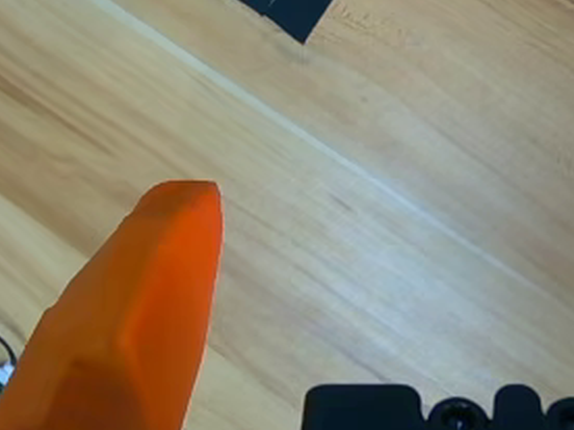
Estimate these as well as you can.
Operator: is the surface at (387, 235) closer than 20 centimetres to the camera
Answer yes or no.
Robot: No.
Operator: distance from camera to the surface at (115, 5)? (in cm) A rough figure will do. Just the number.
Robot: 34
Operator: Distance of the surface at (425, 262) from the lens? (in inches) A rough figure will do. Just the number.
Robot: 12
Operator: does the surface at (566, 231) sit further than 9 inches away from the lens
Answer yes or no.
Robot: Yes.
